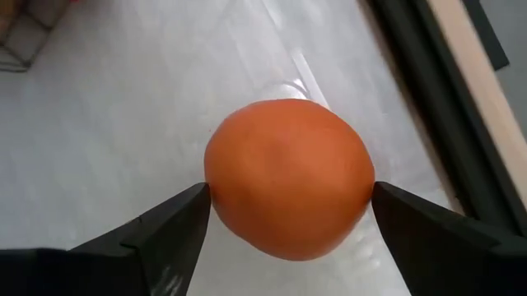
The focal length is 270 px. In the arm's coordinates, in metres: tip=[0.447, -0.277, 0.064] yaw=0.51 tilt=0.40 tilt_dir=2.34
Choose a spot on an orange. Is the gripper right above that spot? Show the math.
Orange: at (286, 174)
Spot straight below the gripper: (292, 194)
Offset right in the picture ≈ -0.002 m
Offset up in the picture ≈ 0.009 m
Picture right, in the arm's axes = (cos(yaw), sin(yaw)) = (cos(0.51), sin(0.51)) = (0.873, 0.488)
Picture up, in the arm's axes = (-sin(yaw), cos(yaw)) = (-0.488, 0.873)
Move = offset right × picture right + offset up × picture up = -0.002 × (0.873, 0.488) + 0.009 × (-0.488, 0.873) = (-0.006, 0.007) m
Goal = tip + move = (0.447, -0.277) + (-0.006, 0.007) = (0.441, -0.270) m
Distance to move = √((-0.006)² + 0.007²) = 0.009 m
Lined up (within 0.02 m)? 0.009 < 0.02, so yes
